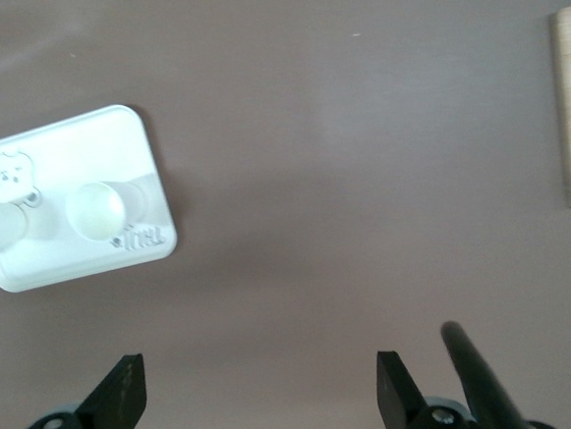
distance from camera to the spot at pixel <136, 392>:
14.2 centimeters
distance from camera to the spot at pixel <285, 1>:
49.4 centimeters
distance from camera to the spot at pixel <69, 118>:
54.4 centimeters
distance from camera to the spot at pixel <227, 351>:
59.1 centimeters
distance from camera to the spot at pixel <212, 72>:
52.0 centimeters
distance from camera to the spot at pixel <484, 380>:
11.3 centimeters
